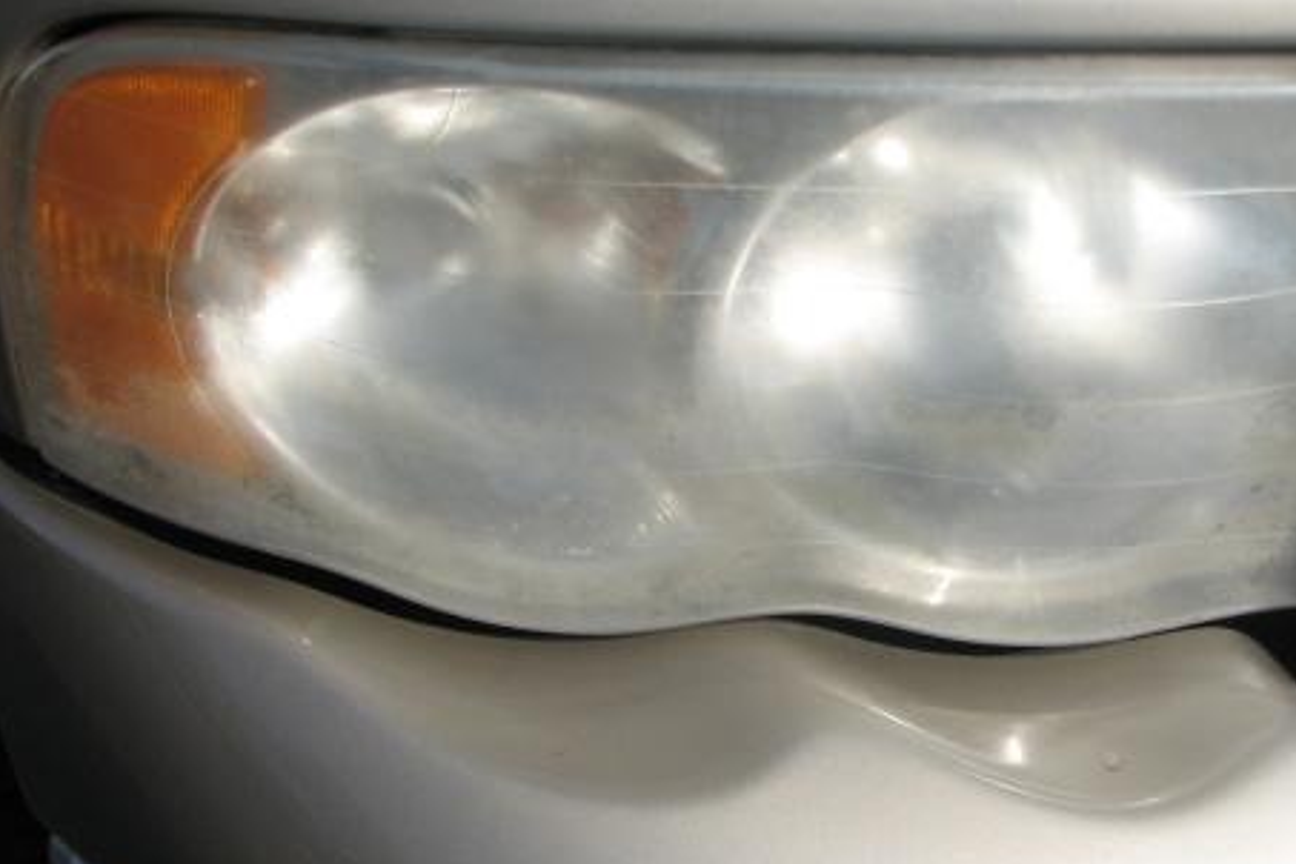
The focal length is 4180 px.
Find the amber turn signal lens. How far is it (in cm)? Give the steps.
Location: (133, 238)
Edge pixels: (121, 436), (147, 67)
Size in pixels = √((147 - 121)² + (436 - 67)²) = 370 px
Real size ≈ 13.4 cm
Distance from the camera = focal length × real size / size in pixels = 4180 × 13.4 / 370 = 151.4 cm
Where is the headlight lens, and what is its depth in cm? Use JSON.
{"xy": [710, 318], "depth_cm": 151.6}
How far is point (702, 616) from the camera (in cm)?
156.1
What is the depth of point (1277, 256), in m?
1.52
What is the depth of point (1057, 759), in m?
1.53
